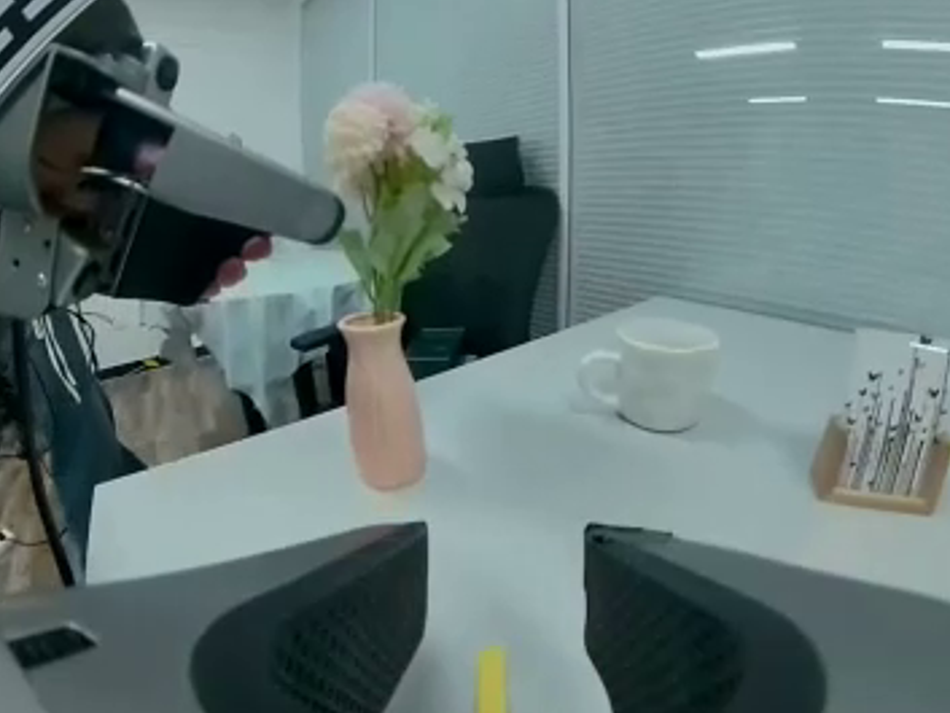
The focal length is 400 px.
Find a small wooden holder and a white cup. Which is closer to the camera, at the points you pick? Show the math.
Small wooden holder: at (827, 469), depth ≈ 26.0 cm
White cup: at (658, 378), depth ≈ 35.2 cm
Comparison: 26.0 < 35.2
Answer: small wooden holder
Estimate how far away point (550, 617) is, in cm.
19.4
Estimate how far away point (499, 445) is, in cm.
36.2
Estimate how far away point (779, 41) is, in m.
0.60
